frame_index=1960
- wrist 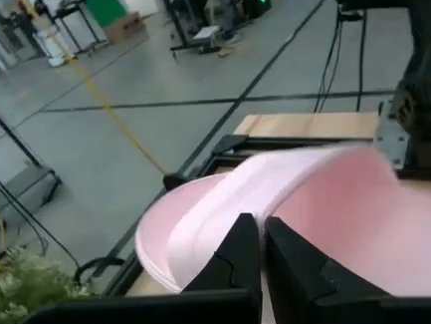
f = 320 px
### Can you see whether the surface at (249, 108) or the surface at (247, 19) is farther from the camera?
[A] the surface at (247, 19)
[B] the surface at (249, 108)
[A] the surface at (247, 19)

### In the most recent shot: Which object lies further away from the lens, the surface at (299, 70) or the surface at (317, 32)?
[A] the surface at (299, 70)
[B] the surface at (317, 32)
[B] the surface at (317, 32)

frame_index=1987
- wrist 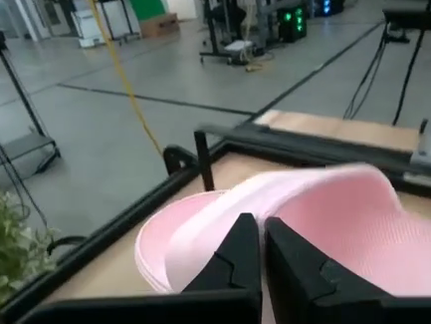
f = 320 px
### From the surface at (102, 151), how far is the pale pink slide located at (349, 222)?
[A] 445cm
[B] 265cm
[B] 265cm

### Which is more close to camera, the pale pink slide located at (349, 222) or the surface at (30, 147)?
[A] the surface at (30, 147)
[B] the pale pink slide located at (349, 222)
[B] the pale pink slide located at (349, 222)

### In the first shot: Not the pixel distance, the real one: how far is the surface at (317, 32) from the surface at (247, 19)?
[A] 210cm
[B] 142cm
[B] 142cm

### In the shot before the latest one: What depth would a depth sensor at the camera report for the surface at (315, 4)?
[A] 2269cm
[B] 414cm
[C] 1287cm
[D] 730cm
[B] 414cm

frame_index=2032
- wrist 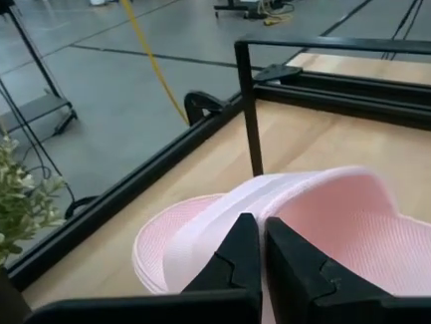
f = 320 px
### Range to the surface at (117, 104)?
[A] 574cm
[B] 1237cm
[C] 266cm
[C] 266cm

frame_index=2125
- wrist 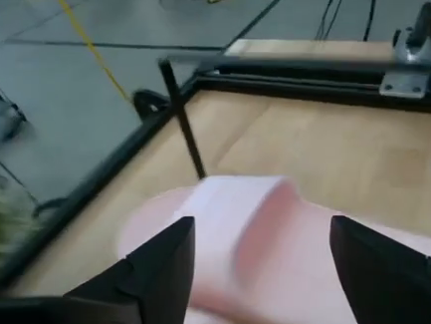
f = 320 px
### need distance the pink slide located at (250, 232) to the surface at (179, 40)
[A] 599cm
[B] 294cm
[B] 294cm

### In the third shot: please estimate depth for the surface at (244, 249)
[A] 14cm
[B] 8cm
[B] 8cm

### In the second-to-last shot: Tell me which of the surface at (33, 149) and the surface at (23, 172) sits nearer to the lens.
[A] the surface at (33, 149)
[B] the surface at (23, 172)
[B] the surface at (23, 172)

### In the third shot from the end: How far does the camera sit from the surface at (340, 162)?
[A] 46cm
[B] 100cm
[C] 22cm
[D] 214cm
[A] 46cm

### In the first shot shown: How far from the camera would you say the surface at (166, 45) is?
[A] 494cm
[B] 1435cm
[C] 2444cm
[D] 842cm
[A] 494cm

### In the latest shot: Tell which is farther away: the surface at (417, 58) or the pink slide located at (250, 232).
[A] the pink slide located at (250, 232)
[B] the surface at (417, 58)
[B] the surface at (417, 58)

